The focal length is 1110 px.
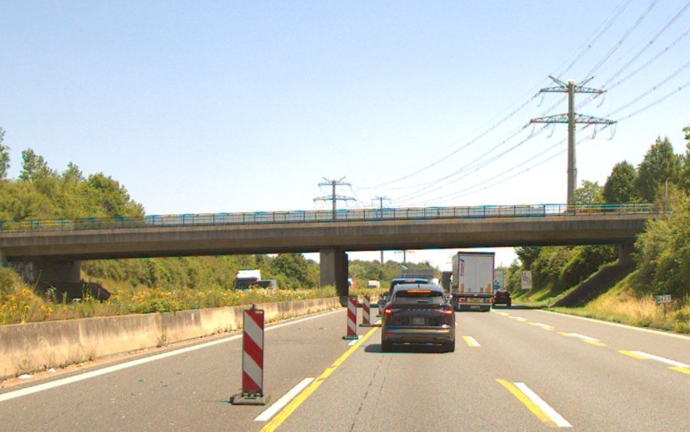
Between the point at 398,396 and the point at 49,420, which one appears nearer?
the point at 49,420

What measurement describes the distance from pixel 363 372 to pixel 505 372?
272 centimetres

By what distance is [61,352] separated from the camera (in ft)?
67.1

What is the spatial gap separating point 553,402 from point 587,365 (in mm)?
7564

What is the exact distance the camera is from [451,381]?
59.1 ft

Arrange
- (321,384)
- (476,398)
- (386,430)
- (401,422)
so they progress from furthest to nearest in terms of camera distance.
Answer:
(321,384), (476,398), (401,422), (386,430)

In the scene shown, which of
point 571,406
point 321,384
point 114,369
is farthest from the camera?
point 114,369

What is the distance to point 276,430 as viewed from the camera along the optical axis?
11.9 m

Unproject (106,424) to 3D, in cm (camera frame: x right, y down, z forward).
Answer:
(-258, 216, 1217)

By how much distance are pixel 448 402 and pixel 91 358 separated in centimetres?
947

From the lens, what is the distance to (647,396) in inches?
618

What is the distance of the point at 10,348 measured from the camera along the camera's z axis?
18.2m

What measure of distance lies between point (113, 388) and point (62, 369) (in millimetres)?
3479

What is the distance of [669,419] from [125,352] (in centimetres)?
1431

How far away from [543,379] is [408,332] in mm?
7662

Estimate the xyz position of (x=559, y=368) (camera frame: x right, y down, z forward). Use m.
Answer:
(4.16, 2.82, 21.17)

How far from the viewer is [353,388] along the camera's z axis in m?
16.9

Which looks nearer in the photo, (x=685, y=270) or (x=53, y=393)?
(x=53, y=393)

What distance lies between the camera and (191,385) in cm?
1712

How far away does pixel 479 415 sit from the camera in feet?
43.2

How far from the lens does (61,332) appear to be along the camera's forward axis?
814 inches

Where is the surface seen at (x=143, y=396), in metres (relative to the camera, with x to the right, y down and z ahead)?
(-2.78, 2.37, 15.44)

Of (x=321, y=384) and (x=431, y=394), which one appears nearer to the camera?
(x=431, y=394)
